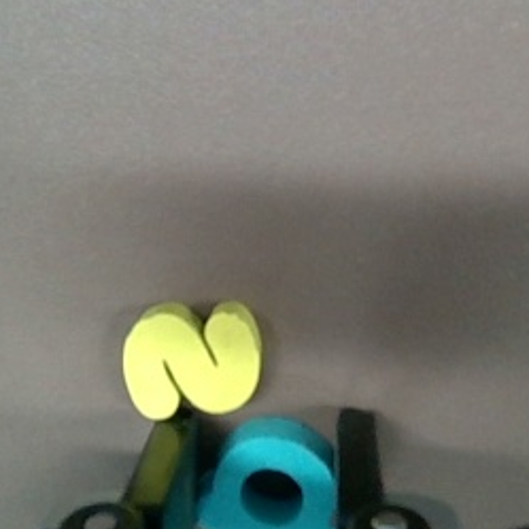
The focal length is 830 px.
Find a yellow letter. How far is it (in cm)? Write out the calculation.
Location: (175, 362)
Edges: (123, 363), (259, 358)
Size in the image = sqrt((259 - 123)^2 + (363 - 358)^2) = 136 px
Physical size: about 2.5 cm
Distance from the camera = focal length * physical size / size in the image = 830 * 2.5 / 136 = 15.3 cm
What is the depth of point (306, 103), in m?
0.15
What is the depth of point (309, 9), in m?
0.15
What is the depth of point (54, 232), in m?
0.15
